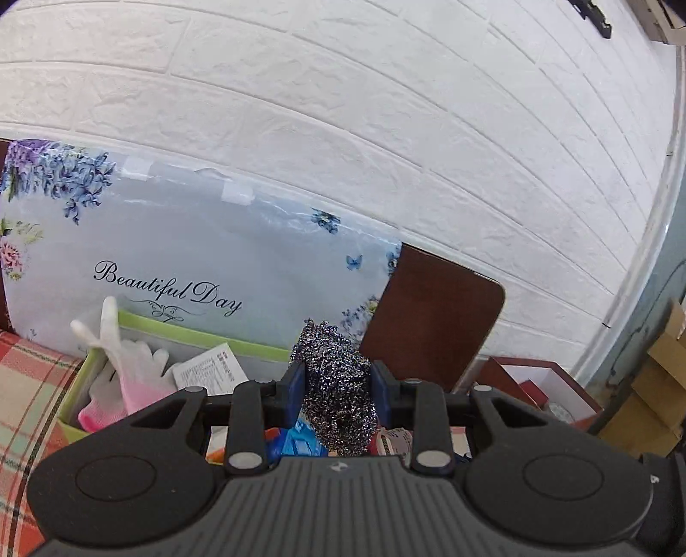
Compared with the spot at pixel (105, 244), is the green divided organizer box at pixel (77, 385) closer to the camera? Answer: Yes.
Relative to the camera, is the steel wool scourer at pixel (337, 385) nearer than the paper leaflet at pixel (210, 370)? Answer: Yes.
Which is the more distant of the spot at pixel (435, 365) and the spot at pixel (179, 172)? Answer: The spot at pixel (435, 365).
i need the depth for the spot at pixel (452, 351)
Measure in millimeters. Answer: 454mm.
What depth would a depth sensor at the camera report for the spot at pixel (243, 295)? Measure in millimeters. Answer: 328mm.
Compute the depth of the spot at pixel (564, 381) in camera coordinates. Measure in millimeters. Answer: 574mm.
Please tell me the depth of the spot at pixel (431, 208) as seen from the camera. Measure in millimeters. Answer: 365mm.
